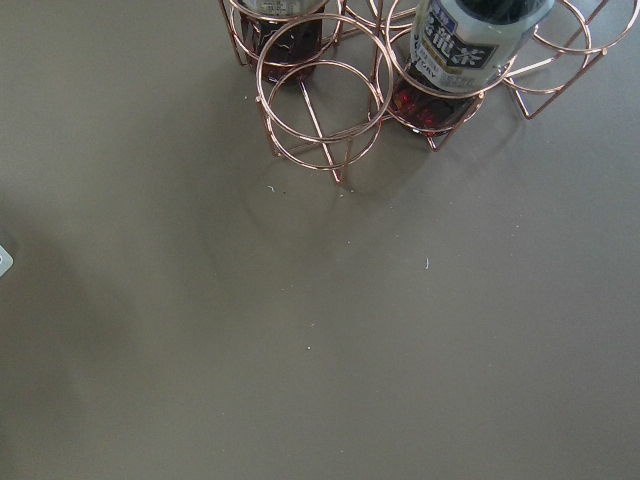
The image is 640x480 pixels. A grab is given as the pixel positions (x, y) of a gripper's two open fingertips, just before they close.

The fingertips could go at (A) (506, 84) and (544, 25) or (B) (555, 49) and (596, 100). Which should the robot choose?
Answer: B

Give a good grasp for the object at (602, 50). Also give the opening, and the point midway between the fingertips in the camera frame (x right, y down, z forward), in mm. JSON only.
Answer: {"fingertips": [[568, 57], [594, 83]], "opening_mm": 28, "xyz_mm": [199, -131, 353]}

